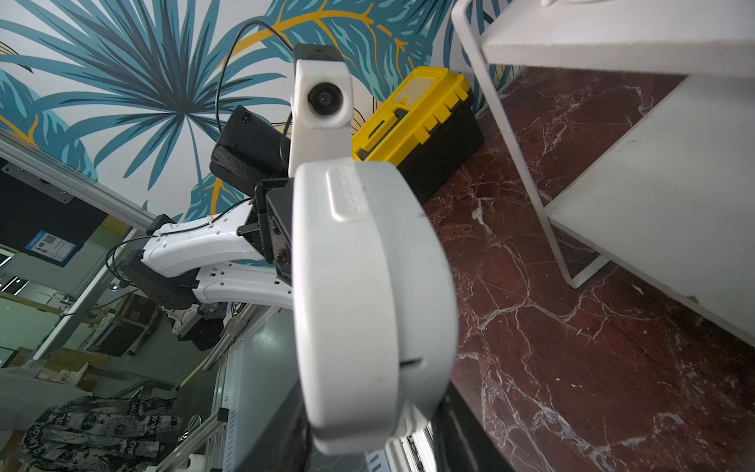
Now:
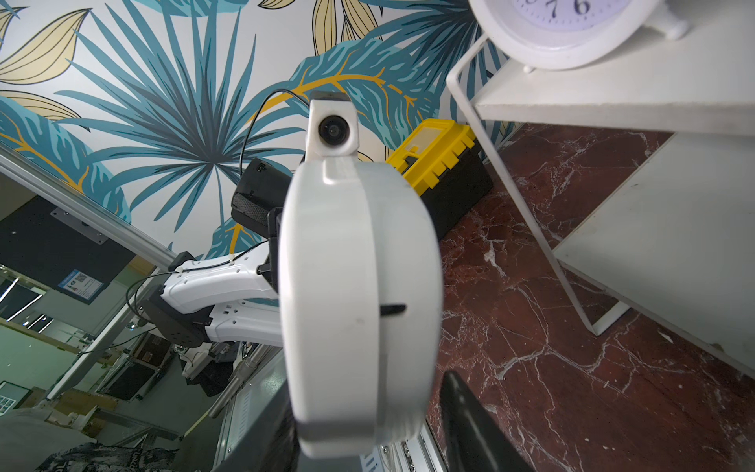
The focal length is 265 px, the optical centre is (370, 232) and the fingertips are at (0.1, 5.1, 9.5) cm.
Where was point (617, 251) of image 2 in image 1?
[608, 210]
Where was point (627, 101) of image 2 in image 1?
[665, 38]
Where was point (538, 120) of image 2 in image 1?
[553, 64]
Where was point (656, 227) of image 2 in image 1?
[649, 185]
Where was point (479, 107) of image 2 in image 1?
[486, 48]
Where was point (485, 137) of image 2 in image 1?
[489, 83]
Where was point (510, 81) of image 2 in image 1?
[524, 16]
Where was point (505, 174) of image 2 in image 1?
[505, 125]
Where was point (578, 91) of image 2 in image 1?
[603, 28]
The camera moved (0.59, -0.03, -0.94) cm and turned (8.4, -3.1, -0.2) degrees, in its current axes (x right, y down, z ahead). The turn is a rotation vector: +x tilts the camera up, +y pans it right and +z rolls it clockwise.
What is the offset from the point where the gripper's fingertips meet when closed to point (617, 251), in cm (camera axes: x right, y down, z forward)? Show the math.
Match in image 1: (608, 210)
Lens distortion: small
Corrected for the turn = (608, 210) rotated by (-8.4, 3.1, 0.2) degrees = (635, 250)
Disparity in x = 635 − 617 = 18 px
Pixels from centre = 635 − 370 = 265 px
Depth = (focal length × move right − pixels from centre × move ahead) / disparity = (265 × 0.59 − 265 × (-0.94)) / 18 = (156.35 − (-249.1)) / 18 = 405.45 / 18 = 22.5 cm
Right of the camera = (x − centre x) × depth / focal length = (617 − 370) × 22.5 / 265 = 21.0 cm
Down from the camera = (y − centre y) × depth / focal length = (251 − 232) × 22.5 / 265 = 1.6 cm
From the fingertips = (right, down, depth) − fingertips = (21.0, 1.6, 22.5) − (0.1, 5.1, 9.5) = (20.9, -3.5, 13.0) cm
Between the fingers? no
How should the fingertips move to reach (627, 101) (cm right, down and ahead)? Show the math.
Match in image 1: (665, 38)
Lens distortion: small
Corrected for the turn = (665, 38) rotated by (-8.4, 3.1, 0.2) degrees = (670, 84)
Disparity in x = 670 − 627 = 43 px
Pixels from centre = 670 − 370 = 300 px
Depth = (focal length × move right − pixels from centre × move ahead) / disparity = (265 × 0.59 − 300 × (-0.94)) / 43 = (156.35 − (-282)) / 43 = 438.35 / 43 = 10.2 cm
Right of the camera ≈ 9.9 cm
Down from the camera ≈ -4.7 cm
From the fingertips = (right, down, depth) − fingertips = (9.9, -4.7, 10.2) − (0.1, 5.1, 9.5) = (9.8, -9.8, 0.7) cm
Between the fingers? no
